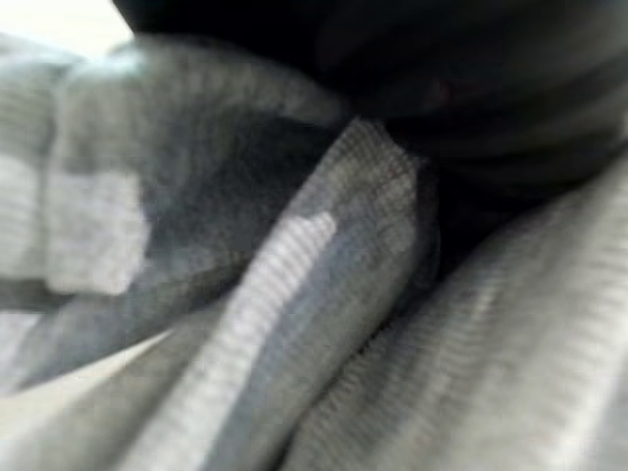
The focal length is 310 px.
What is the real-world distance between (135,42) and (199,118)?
18mm

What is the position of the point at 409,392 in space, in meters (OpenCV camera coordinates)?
(0.019, 0.030, 0.066)

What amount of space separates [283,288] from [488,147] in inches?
2.04

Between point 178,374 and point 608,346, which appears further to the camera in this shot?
point 178,374

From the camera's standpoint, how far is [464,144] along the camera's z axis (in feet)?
0.203

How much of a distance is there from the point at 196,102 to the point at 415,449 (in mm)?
87

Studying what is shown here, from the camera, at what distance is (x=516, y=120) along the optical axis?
0.180 feet

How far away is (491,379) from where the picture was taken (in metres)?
0.057

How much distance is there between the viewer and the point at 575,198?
0.065 meters

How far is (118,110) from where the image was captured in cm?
6.6

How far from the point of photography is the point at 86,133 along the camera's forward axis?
0.069 m

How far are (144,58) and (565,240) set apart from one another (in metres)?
0.094

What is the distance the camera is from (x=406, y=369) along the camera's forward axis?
0.069 metres

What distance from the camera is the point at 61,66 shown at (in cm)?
6.8

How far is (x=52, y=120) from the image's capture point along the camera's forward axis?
6.8 cm

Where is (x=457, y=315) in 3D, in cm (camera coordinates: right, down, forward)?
(3.0, 1.4, 6.7)

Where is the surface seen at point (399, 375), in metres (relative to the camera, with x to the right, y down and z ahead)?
(0.018, 0.027, 0.069)

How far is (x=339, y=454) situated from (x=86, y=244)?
7.7 cm

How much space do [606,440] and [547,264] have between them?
0.102 ft

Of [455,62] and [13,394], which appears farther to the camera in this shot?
[13,394]
